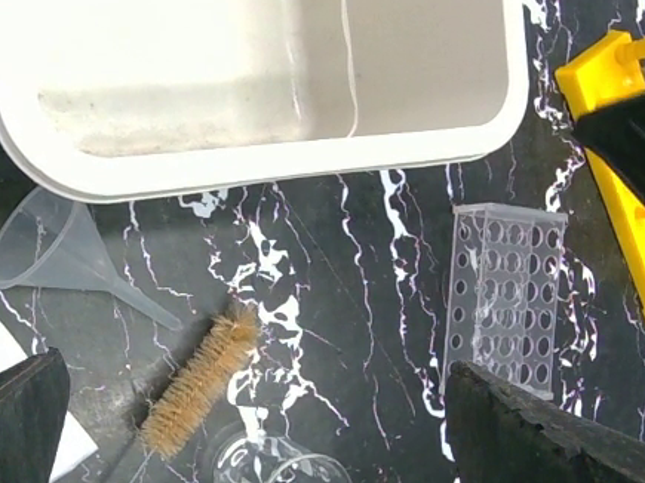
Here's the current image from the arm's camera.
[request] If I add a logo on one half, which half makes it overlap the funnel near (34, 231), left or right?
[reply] Left
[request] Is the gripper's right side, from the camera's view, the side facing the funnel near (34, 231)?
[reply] No
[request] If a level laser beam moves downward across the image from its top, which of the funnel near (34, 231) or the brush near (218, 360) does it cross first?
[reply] The funnel
